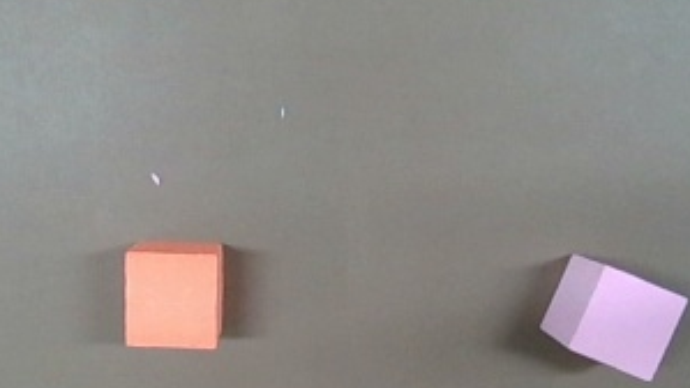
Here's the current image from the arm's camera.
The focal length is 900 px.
Please work out how wide the orange block located at x=174, y=280 is. (in centimeters)
Answer: around 6.1 cm
I'm wondering whether the pink block located at x=615, y=317 is less wide than 3.5 cm. (Y/N)
Answer: N
Kindly provide the distance between the orange block located at x=174, y=280 and the pink block located at x=615, y=317. (in centimeters)
Answer: around 28.7 cm
distance camera the pink block located at x=615, y=317
(in centimeters)
Answer: around 57.9 cm
